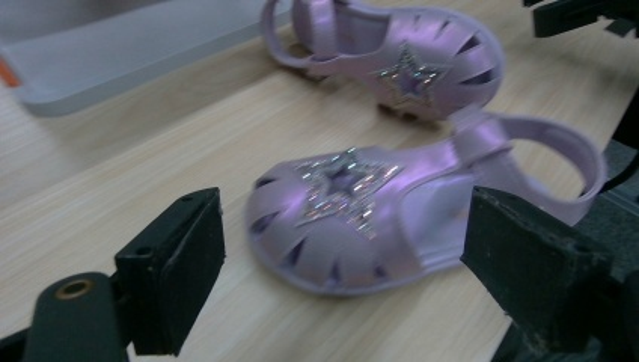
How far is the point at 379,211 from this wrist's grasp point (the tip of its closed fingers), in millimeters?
32

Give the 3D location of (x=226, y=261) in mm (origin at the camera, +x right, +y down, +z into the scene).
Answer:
(-48, 41, 168)

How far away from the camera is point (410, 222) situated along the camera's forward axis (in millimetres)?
143

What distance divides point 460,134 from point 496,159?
1.7 centimetres

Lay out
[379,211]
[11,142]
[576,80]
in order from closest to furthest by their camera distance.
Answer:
[379,211] < [11,142] < [576,80]

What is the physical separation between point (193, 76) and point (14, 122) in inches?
4.70

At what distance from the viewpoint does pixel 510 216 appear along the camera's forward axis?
0.079 m

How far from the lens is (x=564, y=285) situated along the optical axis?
64 millimetres

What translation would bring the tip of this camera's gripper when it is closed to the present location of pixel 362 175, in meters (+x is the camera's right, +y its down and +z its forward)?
(0.010, -0.010, 0.033)

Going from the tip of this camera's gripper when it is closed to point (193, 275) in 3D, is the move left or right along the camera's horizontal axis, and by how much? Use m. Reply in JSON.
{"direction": "left", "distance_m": 0.040}

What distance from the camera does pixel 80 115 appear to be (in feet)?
0.730

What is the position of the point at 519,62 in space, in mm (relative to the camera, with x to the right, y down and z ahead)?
(198, -118, 323)

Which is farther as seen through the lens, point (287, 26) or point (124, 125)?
point (287, 26)

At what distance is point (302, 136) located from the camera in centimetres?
22.9

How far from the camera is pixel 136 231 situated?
17.4cm

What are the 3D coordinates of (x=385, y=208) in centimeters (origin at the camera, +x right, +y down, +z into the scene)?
(2.8, 1.2, 14.0)

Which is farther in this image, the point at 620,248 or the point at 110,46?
the point at 620,248

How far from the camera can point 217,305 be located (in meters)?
0.154

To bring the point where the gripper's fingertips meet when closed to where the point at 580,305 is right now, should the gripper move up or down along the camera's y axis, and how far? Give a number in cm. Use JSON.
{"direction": "down", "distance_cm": 1.7}

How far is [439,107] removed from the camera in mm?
207

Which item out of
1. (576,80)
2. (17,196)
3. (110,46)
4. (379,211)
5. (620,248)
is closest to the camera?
(379,211)

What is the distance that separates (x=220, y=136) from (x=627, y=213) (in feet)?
3.925

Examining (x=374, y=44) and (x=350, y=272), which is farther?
(x=374, y=44)

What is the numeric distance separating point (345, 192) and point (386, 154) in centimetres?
2.6

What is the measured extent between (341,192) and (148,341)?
95 mm

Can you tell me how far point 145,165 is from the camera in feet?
0.662
